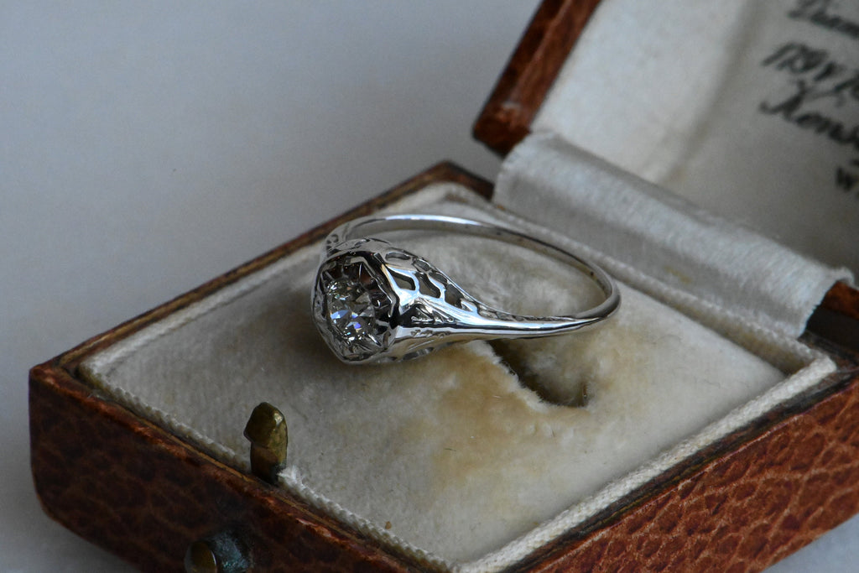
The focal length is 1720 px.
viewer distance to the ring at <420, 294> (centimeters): 11
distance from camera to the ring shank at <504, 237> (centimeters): 13
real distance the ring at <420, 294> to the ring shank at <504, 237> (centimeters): 2
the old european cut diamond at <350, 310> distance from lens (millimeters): 113
